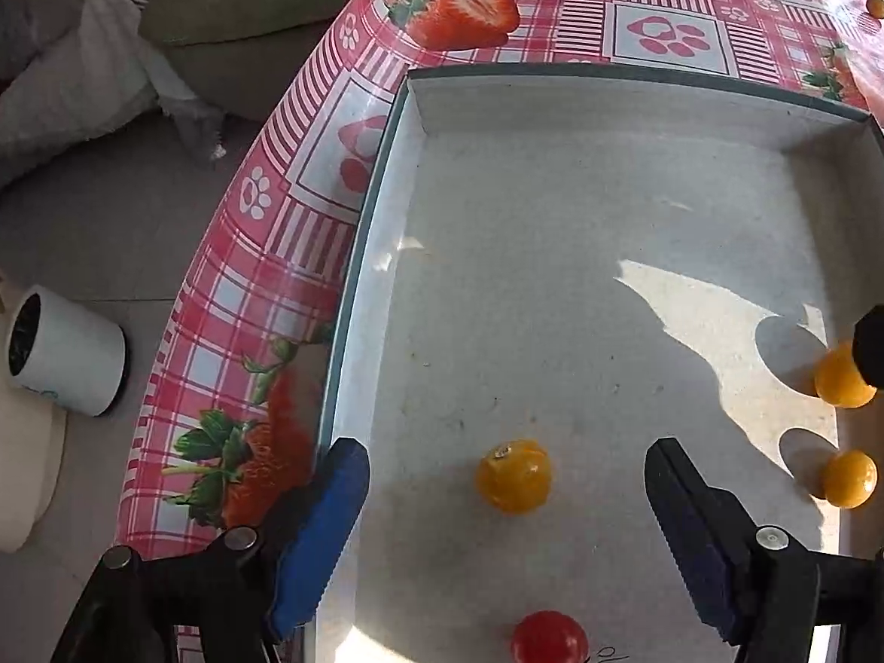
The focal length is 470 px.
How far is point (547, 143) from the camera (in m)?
0.186
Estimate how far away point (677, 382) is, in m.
0.145
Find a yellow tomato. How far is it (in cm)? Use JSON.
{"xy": [513, 475], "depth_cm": 12.2}
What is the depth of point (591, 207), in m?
0.172
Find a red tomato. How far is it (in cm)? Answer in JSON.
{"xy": [548, 644], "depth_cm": 10.4}
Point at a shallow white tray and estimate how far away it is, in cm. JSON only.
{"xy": [425, 108], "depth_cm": 17.8}
